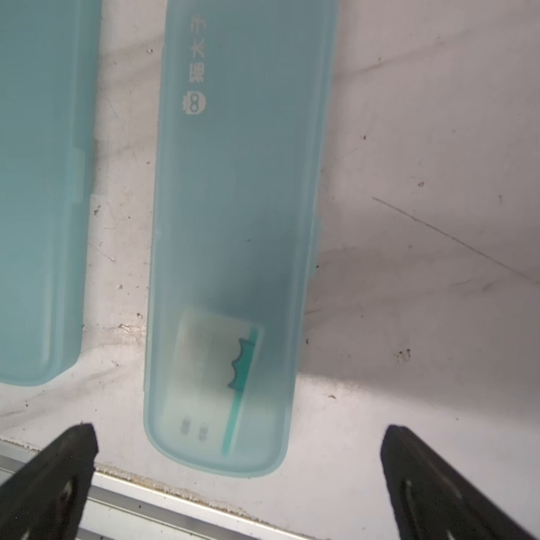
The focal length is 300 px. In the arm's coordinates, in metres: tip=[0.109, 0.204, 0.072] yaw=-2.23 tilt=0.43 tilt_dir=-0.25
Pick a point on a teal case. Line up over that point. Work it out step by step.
Teal case: at (246, 77)
Spot straight below the gripper: (265, 366)
Gap right in the picture ≈ -0.008 m
Gap up in the picture ≈ 0.126 m
Picture right, in the arm's axes = (cos(yaw), sin(yaw)) = (cos(-2.23), sin(-2.23)) = (-0.612, -0.790)
Picture up, in the arm's axes = (-sin(yaw), cos(yaw)) = (0.790, -0.612)
Move = gap right × picture right + gap up × picture up = -0.008 × (-0.612, -0.790) + 0.126 × (0.790, -0.612) = (0.104, -0.071) m
Goal = tip + move = (0.109, 0.204) + (0.104, -0.071) = (0.213, 0.133) m
Distance to move = √(0.104² + (-0.071)²) = 0.126 m
Lined up before the move (within 0.02 m)? 0.126 ≥ 0.02, so no
